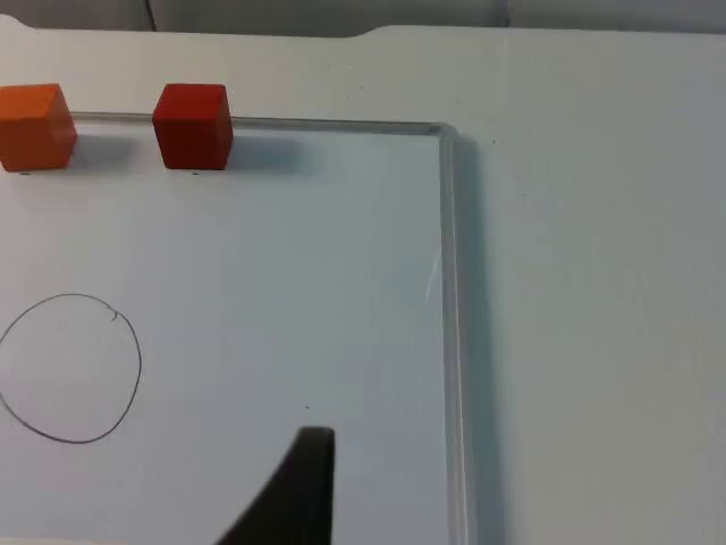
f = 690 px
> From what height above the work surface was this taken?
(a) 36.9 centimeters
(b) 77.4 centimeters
(a)
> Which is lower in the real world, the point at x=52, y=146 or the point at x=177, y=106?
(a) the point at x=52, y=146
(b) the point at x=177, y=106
(a)
